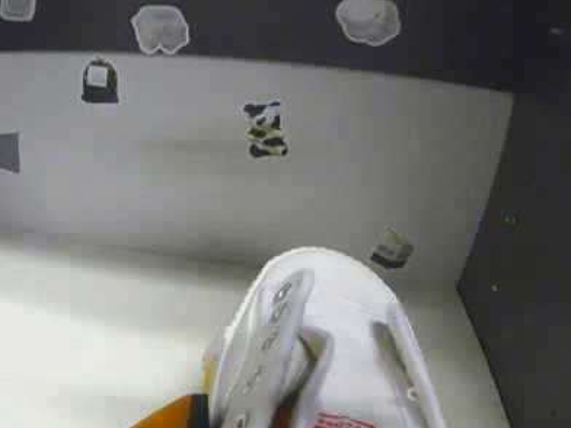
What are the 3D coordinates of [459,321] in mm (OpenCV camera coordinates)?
(153, 105, 378)

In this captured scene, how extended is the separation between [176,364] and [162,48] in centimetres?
27.3

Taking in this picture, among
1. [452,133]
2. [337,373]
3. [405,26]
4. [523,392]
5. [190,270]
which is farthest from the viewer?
[190,270]

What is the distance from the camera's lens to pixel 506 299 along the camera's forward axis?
32.1 cm

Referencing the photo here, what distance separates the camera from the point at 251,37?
336 mm

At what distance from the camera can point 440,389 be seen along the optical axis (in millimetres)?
301

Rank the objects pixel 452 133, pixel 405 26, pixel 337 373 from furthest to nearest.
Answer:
pixel 452 133, pixel 405 26, pixel 337 373

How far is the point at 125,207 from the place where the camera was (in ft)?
1.362

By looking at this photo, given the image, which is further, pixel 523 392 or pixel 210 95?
pixel 210 95

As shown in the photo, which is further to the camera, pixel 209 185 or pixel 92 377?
pixel 209 185

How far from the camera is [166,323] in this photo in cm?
34.2

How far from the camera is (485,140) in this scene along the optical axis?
36.7 centimetres

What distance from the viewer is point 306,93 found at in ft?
1.174

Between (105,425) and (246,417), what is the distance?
182 millimetres

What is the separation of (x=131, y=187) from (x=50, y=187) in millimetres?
87

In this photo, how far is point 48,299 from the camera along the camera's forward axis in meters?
0.343

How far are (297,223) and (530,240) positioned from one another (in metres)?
0.200

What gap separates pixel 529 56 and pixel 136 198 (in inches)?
14.31

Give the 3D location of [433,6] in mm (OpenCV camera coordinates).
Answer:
(120, -176, 316)

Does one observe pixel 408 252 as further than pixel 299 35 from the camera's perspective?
Yes

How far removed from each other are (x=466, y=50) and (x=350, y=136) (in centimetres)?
12.6

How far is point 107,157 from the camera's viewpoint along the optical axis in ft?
1.283

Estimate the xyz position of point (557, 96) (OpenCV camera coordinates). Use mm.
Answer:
(188, -85, 271)
